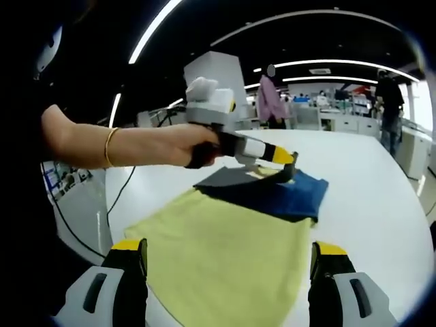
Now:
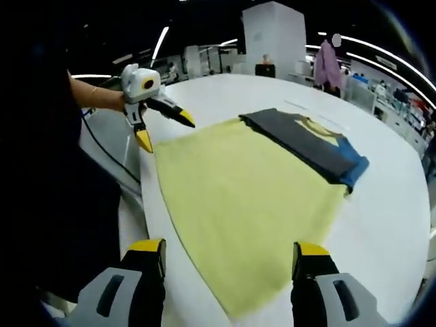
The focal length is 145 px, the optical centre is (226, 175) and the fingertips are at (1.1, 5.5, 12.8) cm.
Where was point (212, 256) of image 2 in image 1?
[203, 322]
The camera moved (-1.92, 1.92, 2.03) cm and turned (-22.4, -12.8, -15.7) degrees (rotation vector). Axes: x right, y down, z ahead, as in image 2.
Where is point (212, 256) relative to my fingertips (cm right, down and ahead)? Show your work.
Same point in image 1: (203, 322)
Lens distortion: too large to triangulate
Estimated depth ~ 14.0 cm
Right of the camera ~ -1.6 cm
Down from the camera ~ 8.8 cm
From the fingertips = (right, down, depth) - fingertips = (-1.6, 8.8, 14.0) - (1.1, 5.5, 12.8) = (-2.7, 3.3, 1.2) cm
Between the fingers? no
